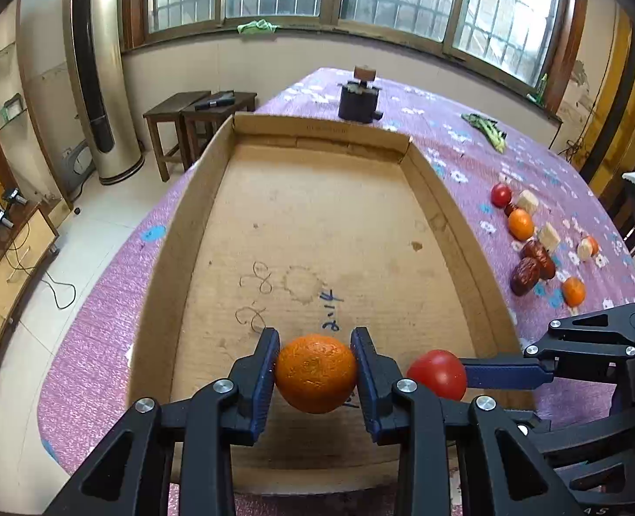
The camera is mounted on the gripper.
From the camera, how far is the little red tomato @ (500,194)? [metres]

Looks like 0.271 metres.

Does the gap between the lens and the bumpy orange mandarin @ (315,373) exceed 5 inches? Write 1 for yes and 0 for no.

0

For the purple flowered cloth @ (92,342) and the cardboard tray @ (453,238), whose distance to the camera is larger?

The cardboard tray is further away.

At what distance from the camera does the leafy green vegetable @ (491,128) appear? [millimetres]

The camera is 460 millimetres from the leafy green vegetable @ (491,128).

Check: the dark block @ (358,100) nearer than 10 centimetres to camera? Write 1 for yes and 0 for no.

0

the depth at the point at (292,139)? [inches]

Roughly 10.9 inches.

